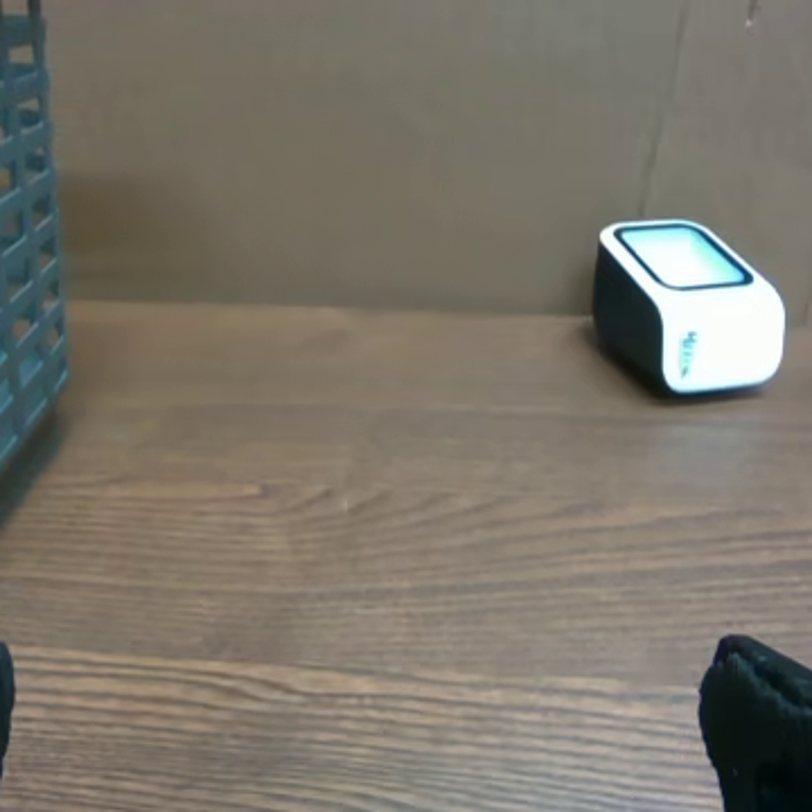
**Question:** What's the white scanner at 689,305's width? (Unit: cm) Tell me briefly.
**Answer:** My estimate is 12.5cm.

